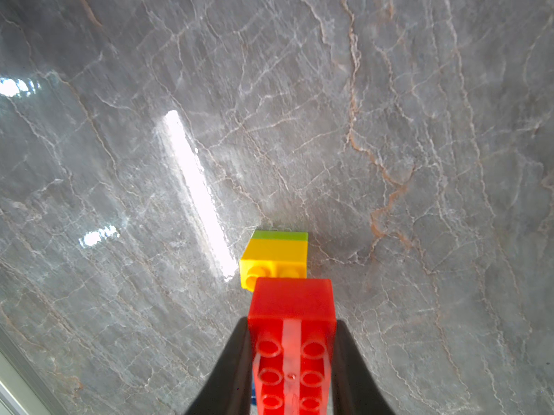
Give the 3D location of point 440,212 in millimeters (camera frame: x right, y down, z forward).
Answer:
(88, 3, 120)

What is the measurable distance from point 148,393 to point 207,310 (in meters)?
0.103

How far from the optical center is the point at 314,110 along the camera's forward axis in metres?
0.111

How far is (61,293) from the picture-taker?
175 mm

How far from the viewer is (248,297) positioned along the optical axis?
155 millimetres

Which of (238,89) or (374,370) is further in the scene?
(374,370)

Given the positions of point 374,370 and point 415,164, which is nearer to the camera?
point 415,164

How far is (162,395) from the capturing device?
0.656ft

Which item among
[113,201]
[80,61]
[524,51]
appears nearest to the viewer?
[524,51]

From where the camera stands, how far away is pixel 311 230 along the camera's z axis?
13.3cm

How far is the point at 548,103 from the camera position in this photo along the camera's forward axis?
0.097m

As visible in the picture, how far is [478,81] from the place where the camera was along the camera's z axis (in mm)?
98

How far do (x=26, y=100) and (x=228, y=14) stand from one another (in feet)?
0.381

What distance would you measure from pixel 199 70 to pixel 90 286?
0.154 m

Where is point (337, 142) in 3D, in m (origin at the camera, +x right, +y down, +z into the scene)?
(0.031, -0.031, 0.115)

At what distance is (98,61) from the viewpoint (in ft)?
0.385
